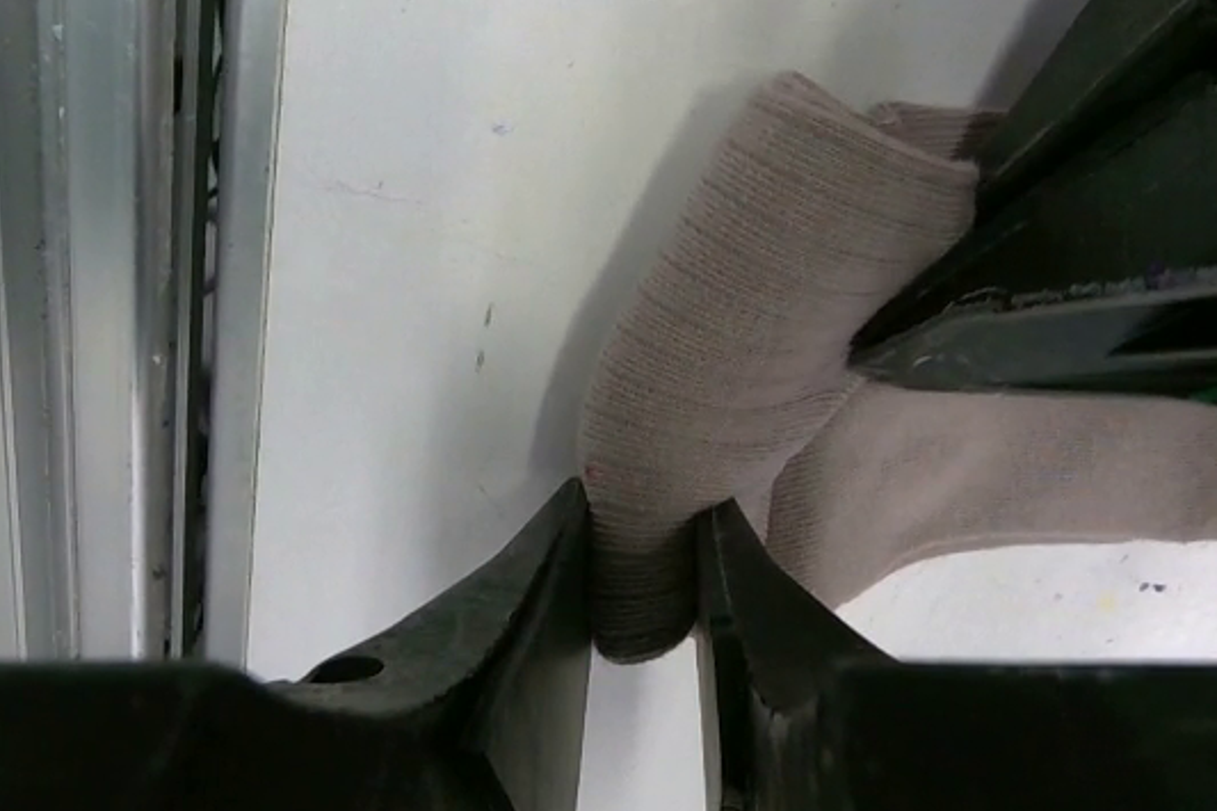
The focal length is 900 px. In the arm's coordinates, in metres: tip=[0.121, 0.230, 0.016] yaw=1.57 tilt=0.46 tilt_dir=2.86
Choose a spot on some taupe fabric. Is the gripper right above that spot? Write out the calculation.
Taupe fabric: pixel (720, 398)
Going straight down, the gripper lands at: (644, 500)
Gap right in the image ≈ 0.011 m
Gap up in the image ≈ 0.022 m
Image right, in the arm's axes = (cos(yaw), sin(yaw)) = (cos(1.57), sin(1.57)) = (0.001, 1.000)
Image up, in the arm's axes = (-sin(yaw), cos(yaw)) = (-1.000, 0.001)
Move = gap right * image right + gap up * image up = 0.011 * (0.001, 1.000) + 0.022 * (-1.000, 0.001) = (-0.022, 0.011) m
New position = tip + move = (0.121, 0.230) + (-0.022, 0.011) = (0.099, 0.241) m
Distance to move = sqrt((-0.022)^2 + 0.011^2) = 0.025 m
Lined up (within 0.02 m)? 0.025 >= 0.02, so no
